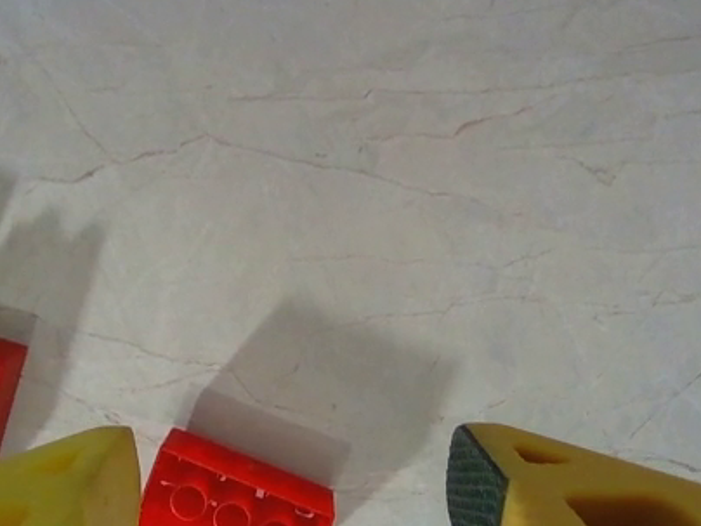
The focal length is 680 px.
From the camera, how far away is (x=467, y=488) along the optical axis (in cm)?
9.0

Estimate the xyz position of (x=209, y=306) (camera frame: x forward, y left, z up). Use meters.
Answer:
(0.250, 0.052, -0.016)

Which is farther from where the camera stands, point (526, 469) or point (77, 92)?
point (77, 92)

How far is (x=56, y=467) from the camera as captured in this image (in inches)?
3.06

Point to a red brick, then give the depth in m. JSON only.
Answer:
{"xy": [236, 509], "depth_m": 0.238}

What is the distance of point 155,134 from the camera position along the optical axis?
0.241 m

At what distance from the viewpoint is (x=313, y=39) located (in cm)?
24.0

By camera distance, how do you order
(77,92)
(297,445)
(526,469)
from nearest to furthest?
(526,469) < (77,92) < (297,445)

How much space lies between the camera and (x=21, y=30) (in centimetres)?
23.3

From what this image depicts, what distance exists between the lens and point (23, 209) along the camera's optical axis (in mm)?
241

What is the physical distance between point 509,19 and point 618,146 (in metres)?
0.060

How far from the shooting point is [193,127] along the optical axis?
24.1 centimetres

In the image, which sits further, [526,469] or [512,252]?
[512,252]

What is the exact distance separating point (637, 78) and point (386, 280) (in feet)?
0.377

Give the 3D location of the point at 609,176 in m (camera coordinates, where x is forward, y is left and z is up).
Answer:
(0.252, -0.092, 0.031)

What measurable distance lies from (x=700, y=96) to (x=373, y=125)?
116mm

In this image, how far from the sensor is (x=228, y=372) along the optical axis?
25.3 cm

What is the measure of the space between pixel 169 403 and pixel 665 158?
0.201 meters
